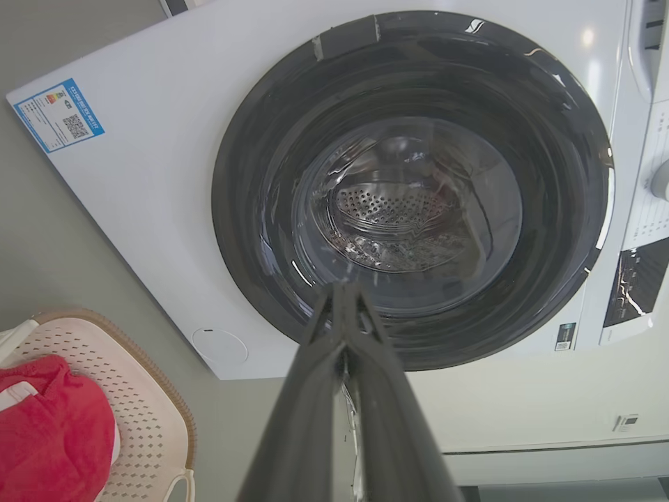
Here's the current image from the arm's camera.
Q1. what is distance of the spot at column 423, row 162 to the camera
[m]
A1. Around 0.416 m.

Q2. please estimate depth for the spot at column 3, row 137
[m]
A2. Around 0.430 m.

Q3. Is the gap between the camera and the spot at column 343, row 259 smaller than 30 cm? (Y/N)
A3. N.

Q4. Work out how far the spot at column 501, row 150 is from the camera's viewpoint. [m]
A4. Around 0.362 m.

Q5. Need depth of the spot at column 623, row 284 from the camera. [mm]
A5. Around 478 mm.

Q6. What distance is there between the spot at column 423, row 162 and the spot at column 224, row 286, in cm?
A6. Around 35.2 cm.

